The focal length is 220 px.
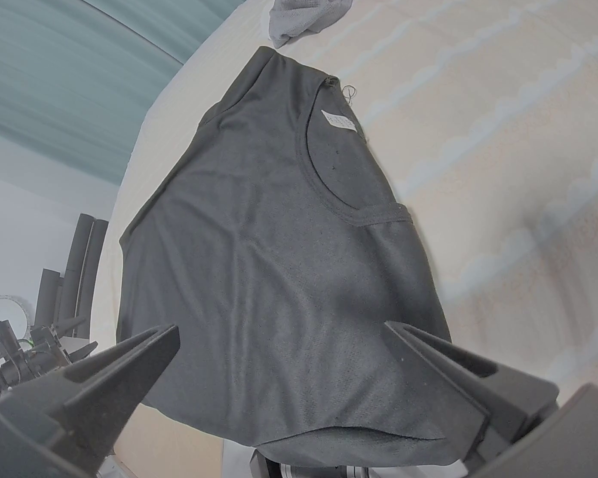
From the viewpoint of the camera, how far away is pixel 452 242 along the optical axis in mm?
128

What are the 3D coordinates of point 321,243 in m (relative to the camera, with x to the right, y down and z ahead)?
(0.018, 0.004, 0.177)

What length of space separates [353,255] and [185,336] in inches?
9.02

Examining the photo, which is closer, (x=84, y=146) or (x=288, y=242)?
(x=288, y=242)

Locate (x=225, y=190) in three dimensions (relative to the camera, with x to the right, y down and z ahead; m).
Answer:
(-0.093, -0.062, 0.271)

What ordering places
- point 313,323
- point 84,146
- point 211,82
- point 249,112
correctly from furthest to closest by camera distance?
point 84,146 > point 211,82 > point 249,112 > point 313,323

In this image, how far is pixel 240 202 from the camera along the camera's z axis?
0.25 meters

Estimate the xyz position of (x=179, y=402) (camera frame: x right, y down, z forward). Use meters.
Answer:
(-0.147, 0.216, 0.231)

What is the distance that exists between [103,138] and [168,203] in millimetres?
2082

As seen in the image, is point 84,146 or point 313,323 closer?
point 313,323

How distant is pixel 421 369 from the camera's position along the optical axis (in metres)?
0.07

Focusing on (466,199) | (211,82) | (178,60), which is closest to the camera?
(466,199)

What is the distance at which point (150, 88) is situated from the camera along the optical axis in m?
1.20

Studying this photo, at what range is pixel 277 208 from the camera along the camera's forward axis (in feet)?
0.69

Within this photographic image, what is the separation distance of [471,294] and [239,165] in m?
0.27

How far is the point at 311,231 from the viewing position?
0.18 meters

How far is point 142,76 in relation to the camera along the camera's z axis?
3.593 feet

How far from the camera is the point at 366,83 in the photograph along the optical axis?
190mm

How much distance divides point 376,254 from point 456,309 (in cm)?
6.1

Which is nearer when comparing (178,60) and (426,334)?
(426,334)

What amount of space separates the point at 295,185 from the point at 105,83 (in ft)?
6.46

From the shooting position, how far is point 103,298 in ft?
1.83

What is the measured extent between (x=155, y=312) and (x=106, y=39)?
5.824 ft
